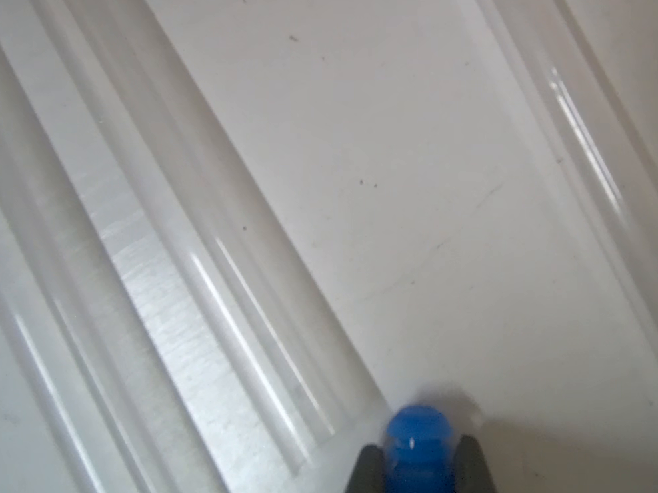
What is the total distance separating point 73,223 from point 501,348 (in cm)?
10.1

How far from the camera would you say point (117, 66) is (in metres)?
0.114

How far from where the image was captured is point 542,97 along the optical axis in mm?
94

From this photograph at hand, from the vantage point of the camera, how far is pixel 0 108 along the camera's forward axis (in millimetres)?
119

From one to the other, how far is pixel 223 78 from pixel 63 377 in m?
0.073

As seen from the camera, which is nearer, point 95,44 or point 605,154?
point 605,154

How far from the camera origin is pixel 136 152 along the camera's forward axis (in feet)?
0.369

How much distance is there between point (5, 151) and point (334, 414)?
0.314 ft

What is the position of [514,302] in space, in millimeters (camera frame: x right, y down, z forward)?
(42, 12, 95)

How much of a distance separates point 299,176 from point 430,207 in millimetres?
31

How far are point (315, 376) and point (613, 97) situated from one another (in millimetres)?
90

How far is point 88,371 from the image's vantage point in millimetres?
114

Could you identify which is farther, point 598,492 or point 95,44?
point 95,44

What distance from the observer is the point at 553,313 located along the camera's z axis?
0.307 ft

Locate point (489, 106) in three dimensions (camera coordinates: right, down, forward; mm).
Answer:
(37, -30, 97)

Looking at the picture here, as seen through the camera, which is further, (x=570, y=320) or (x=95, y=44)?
(x=95, y=44)

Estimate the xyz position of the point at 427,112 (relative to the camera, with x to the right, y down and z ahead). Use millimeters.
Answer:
(23, -29, 99)

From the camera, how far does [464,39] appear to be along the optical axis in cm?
9.8

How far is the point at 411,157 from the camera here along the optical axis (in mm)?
100

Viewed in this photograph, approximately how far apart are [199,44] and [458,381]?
3.71 inches

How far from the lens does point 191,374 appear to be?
10.9 cm
